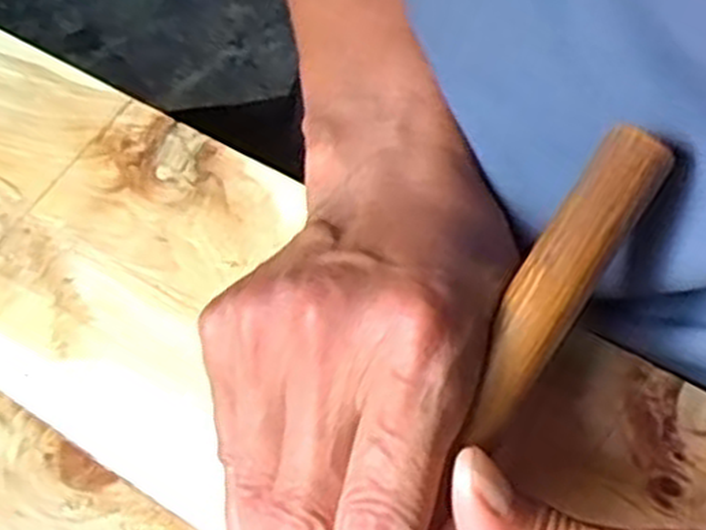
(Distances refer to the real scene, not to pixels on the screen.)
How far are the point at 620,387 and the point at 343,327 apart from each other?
0.122 meters

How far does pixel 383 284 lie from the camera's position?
0.232m

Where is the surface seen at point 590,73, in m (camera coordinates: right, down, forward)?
(0.065, -0.052, 0.260)

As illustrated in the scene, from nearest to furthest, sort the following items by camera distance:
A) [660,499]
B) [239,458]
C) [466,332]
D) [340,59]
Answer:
[466,332] < [239,458] < [660,499] < [340,59]

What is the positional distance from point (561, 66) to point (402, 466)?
123 millimetres

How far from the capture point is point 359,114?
31.2 centimetres

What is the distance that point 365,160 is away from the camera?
298mm

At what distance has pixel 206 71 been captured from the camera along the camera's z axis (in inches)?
48.38

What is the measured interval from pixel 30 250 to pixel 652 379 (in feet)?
0.755

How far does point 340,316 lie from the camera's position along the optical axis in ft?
0.747

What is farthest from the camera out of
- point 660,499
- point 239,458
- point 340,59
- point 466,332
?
point 340,59

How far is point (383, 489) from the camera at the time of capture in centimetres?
21.6

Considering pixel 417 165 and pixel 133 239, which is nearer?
pixel 417 165

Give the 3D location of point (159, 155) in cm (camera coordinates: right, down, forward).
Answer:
(-7.7, -4.3, 36.9)

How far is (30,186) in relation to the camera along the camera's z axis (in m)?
0.367

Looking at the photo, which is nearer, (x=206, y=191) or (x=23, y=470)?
(x=23, y=470)

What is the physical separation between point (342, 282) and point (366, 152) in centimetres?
7.7

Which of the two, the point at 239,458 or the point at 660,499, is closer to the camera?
the point at 239,458

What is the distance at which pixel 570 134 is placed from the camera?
27.1 centimetres

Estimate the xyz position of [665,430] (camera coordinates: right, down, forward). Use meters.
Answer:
(0.100, 0.053, 0.297)

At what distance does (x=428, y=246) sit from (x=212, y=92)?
101.6cm

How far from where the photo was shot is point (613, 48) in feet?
0.823

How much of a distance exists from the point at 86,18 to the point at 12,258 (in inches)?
40.62
